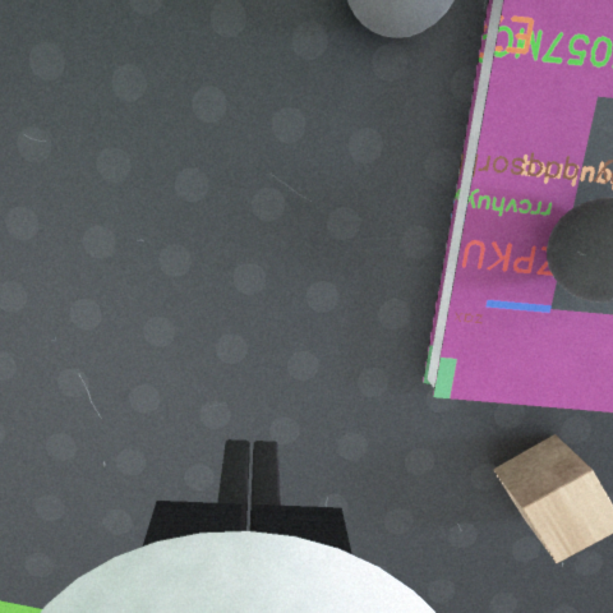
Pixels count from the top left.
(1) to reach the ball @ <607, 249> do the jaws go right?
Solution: Yep
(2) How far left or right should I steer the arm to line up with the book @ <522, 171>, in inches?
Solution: Maybe 4.0 in right.
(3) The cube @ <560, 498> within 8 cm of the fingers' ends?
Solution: Nope
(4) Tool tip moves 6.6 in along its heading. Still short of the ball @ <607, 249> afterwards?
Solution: Nope
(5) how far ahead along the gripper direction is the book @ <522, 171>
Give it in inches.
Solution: Around 4.2 in to go.
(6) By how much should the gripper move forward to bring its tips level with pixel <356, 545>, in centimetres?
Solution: Pixel <356, 545>: 12.3 cm.
